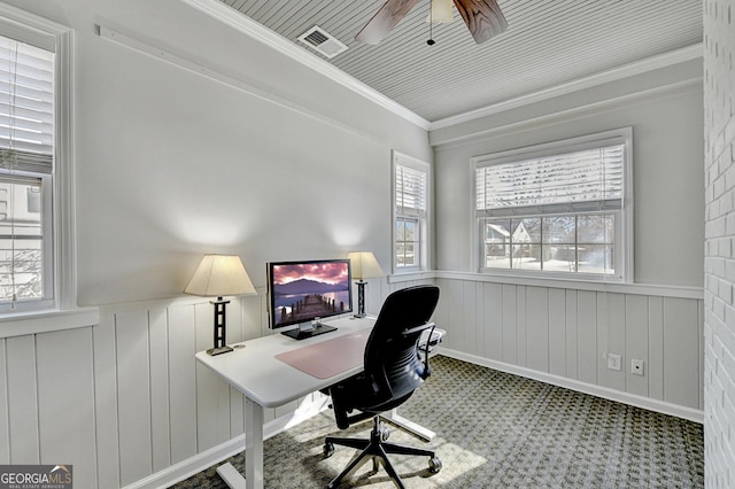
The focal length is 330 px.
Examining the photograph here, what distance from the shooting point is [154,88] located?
1764 mm

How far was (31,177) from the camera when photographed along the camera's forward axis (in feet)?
4.80

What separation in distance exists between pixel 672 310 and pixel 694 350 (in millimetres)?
303

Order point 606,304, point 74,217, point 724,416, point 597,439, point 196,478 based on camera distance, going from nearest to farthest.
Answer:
point 724,416 → point 74,217 → point 196,478 → point 597,439 → point 606,304

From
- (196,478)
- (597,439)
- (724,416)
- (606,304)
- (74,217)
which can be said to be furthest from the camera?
(606,304)

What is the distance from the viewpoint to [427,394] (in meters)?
2.83

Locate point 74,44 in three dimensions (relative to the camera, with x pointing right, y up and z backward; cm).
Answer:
(-136, 93, -151)

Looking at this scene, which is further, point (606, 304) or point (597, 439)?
point (606, 304)

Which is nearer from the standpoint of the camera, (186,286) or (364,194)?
(186,286)

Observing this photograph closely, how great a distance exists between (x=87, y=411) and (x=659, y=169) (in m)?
4.00

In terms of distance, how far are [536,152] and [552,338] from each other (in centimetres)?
178

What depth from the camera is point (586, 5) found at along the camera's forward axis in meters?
1.95

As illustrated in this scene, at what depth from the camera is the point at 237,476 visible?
179 cm

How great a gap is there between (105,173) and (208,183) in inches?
19.6

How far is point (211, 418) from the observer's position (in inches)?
77.6

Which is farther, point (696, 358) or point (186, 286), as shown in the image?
point (696, 358)

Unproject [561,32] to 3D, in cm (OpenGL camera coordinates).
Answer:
(131, 143, -221)

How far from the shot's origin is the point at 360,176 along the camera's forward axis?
2.99 metres

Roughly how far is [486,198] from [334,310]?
7.15 feet

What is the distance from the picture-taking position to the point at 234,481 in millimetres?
1762

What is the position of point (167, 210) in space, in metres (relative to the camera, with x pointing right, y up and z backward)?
(-1.11, 0.19, -1.81)

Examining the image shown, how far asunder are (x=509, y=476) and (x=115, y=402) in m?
2.13

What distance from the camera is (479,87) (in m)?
3.00
